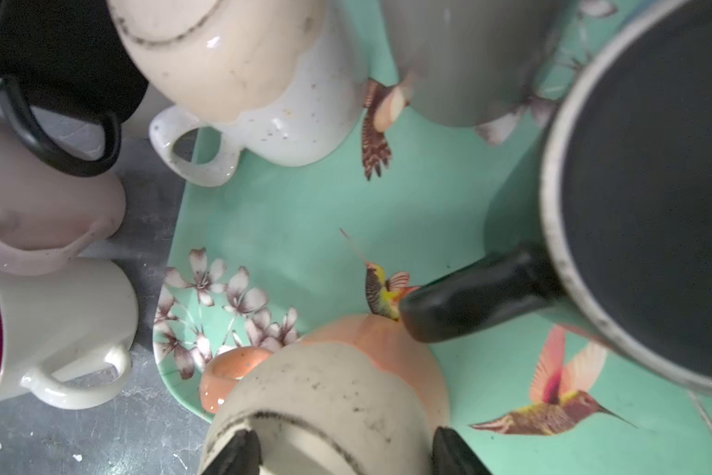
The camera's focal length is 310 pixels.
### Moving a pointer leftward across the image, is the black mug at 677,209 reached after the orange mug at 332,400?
no

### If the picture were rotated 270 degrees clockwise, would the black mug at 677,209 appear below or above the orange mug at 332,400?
above

